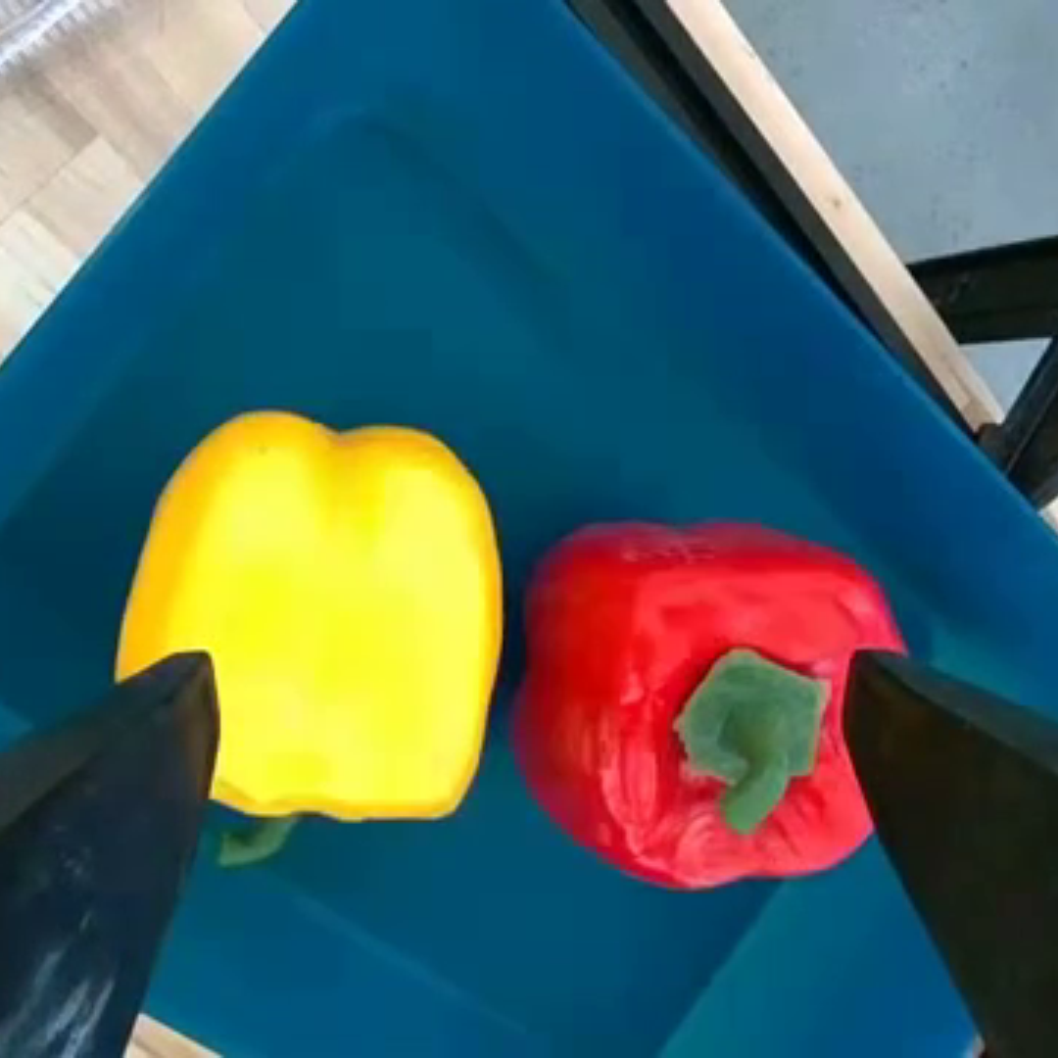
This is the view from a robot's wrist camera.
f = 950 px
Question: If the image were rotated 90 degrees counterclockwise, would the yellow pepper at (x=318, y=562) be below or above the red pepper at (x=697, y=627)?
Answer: below

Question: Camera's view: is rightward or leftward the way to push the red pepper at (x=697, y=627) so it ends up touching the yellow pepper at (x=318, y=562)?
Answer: leftward

